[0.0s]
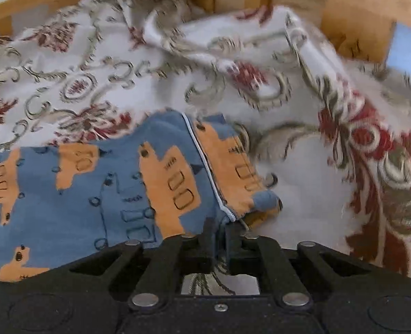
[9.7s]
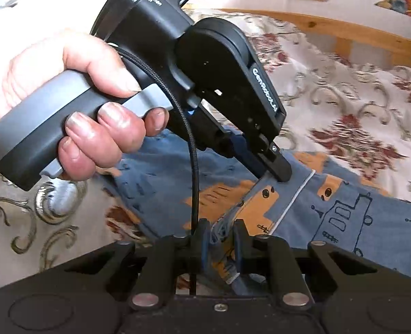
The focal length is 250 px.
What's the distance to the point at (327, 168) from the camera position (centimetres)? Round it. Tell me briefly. About 28cm.
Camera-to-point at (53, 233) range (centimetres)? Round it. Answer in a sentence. The camera is 19cm from the point at (53, 233).
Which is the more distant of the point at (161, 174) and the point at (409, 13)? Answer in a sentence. It's the point at (409, 13).
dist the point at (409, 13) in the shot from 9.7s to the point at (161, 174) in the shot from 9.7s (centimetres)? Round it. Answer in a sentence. I get 90cm.
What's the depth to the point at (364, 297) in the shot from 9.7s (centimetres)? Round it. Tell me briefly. Somewhere near 5cm.
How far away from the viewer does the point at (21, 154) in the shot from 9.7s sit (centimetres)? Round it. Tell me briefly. Approximately 11cm.
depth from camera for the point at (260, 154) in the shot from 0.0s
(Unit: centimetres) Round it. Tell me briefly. 21cm from the camera.
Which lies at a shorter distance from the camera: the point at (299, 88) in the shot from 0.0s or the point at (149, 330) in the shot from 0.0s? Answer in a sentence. That would be the point at (149, 330) in the shot from 0.0s.
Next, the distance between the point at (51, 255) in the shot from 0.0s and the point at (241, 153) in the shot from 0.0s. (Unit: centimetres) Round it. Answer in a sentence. It's about 16cm.
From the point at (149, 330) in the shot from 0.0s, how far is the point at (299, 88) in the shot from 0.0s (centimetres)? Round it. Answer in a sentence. My estimate is 21cm.
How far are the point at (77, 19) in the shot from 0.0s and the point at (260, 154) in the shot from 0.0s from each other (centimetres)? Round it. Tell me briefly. Estimated: 56cm.
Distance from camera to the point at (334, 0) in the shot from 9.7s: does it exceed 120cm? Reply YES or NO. NO
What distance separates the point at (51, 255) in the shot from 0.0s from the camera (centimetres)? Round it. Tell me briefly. Roughly 16cm from the viewpoint.
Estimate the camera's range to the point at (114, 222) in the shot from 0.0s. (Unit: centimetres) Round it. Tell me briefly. Around 18cm.
